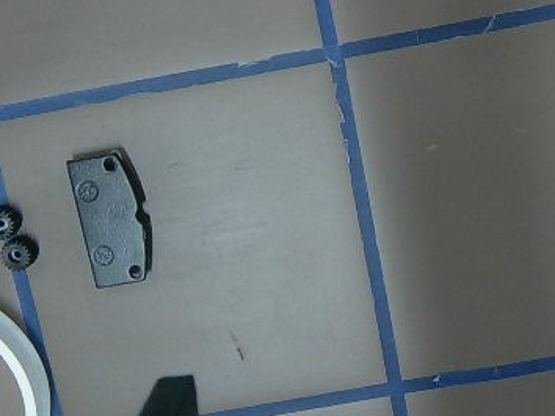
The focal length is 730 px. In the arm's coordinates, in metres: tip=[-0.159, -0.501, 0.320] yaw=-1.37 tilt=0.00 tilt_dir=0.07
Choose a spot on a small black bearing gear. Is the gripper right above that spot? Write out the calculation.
Small black bearing gear: pixel (2, 222)
Going straight down, the gripper lands at: (379, 158)
Error right in the image: about -0.254 m
Error up in the image: about -0.038 m
Image right, in the arm's axes = (cos(yaw), sin(yaw)) = (cos(-1.37), sin(-1.37)) = (0.199, -0.980)
Image up, in the arm's axes = (-sin(yaw), cos(yaw)) = (0.980, 0.199)
Move = error right * image right + error up * image up = -0.254 * (0.199, -0.980) + (-0.038) * (0.980, 0.199) = (-0.088, 0.241) m
Goal = tip + move = (-0.159, -0.501) + (-0.088, 0.241) = (-0.247, -0.260) m
Length of the move = sqrt((-0.088)^2 + 0.241^2) = 0.257 m
Lined up (within 0.02 m)? 0.257 >= 0.02, so no
